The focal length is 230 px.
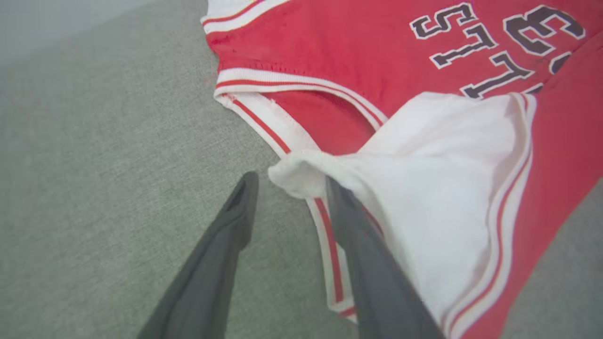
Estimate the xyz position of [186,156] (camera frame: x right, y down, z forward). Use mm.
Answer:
(-71, -3, 144)

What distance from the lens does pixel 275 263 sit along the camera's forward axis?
11.8 cm

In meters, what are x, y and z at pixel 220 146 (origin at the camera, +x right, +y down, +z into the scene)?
(-0.051, -0.009, 0.145)

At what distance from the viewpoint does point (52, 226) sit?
0.129m

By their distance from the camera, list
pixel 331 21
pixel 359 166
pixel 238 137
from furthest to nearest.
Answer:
pixel 331 21 → pixel 238 137 → pixel 359 166

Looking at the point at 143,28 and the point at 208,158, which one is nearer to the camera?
the point at 208,158

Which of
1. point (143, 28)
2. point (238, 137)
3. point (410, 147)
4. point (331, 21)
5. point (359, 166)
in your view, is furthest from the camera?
point (143, 28)

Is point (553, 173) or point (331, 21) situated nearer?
point (553, 173)

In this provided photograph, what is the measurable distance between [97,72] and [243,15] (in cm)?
13.3

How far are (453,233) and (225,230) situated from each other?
0.103m

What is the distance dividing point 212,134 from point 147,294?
0.311ft

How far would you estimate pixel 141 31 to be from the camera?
21.0cm

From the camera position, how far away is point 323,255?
0.390 ft

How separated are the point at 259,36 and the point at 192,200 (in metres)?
0.133

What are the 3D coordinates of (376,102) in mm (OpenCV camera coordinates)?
(49, -39, 153)

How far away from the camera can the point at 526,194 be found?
12.1cm

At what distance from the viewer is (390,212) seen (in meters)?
0.101

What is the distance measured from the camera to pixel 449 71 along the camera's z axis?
0.539 feet

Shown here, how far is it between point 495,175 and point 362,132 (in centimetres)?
7.6

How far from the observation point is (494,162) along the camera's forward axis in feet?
0.411

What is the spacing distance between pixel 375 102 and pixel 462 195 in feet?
0.245

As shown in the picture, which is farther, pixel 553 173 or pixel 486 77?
pixel 486 77

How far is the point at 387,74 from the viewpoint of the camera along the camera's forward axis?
164mm
